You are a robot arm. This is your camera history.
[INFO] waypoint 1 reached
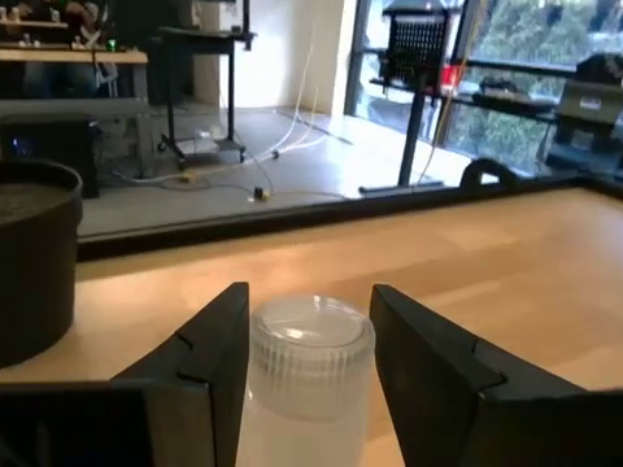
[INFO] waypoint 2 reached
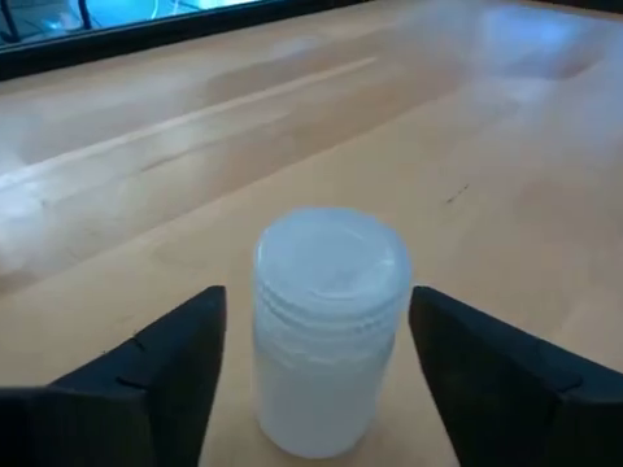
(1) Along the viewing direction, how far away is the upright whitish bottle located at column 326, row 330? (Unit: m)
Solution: about 0.08 meters
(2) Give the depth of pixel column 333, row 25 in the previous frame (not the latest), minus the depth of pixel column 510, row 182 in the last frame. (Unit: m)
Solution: 4.38 meters
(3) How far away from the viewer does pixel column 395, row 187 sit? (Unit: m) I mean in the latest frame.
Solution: about 0.22 meters
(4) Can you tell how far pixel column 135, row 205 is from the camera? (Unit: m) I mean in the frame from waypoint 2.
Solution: about 0.20 meters
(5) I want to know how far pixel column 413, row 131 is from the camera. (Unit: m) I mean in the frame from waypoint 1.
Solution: about 2.97 meters
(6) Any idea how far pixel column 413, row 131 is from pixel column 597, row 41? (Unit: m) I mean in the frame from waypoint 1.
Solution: about 1.46 meters
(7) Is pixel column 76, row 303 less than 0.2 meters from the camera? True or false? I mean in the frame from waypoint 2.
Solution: true
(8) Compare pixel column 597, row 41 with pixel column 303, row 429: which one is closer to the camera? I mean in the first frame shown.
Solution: pixel column 303, row 429
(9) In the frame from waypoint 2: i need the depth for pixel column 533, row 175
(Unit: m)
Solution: about 0.24 meters
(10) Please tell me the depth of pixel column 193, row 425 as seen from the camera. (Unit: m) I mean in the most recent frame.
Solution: about 0.08 meters
